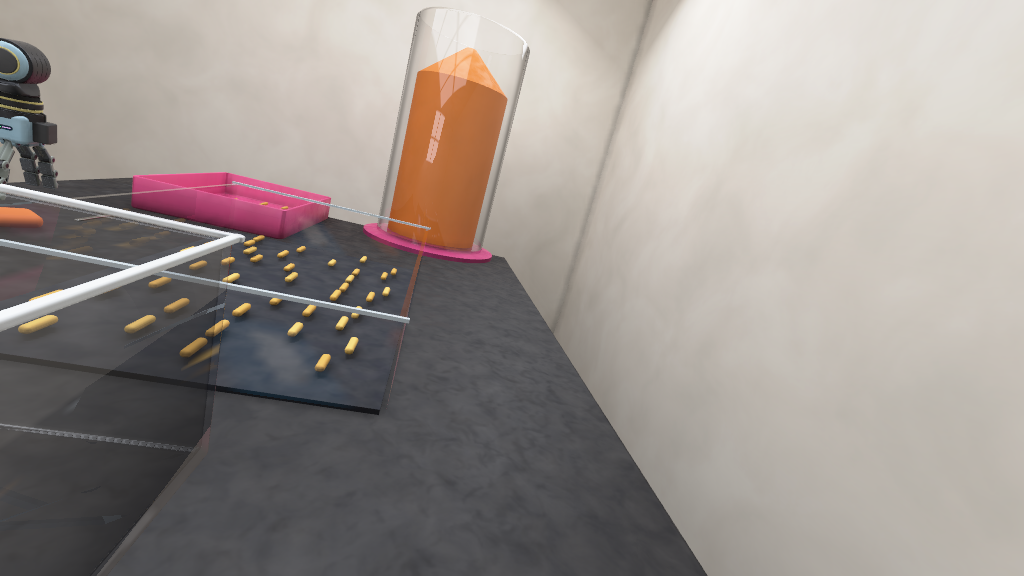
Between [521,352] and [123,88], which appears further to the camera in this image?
[123,88]

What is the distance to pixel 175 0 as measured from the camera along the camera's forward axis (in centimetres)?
219.8

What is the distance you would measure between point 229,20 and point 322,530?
108.26 inches

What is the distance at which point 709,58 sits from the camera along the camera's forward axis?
179.2 cm

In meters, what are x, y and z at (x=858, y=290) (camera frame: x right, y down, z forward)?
(0.768, 0.006, 0.981)

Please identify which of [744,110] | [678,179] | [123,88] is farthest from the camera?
[123,88]

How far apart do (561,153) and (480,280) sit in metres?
1.489

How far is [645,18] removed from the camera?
2.534 meters

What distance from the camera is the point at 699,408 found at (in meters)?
1.407

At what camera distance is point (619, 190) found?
94.60 inches

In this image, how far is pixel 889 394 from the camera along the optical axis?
34.43 inches

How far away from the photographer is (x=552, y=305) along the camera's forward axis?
9.583 feet

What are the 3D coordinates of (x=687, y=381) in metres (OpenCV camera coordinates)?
(0.592, 0.316, 1.494)

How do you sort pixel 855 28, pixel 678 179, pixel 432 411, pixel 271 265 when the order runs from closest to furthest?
pixel 432 411 → pixel 271 265 → pixel 855 28 → pixel 678 179

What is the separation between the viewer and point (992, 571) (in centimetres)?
68.0

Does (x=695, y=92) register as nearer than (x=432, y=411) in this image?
No

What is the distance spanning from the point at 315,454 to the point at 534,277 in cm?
241.0

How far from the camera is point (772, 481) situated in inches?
42.96

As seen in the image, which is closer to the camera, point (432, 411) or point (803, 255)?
point (432, 411)

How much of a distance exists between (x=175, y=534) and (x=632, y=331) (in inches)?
69.66

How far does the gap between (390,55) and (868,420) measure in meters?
2.550

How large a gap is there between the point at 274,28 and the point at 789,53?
2.363 meters

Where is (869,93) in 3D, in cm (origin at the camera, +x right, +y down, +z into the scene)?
(85.4, -46.5, 105.7)
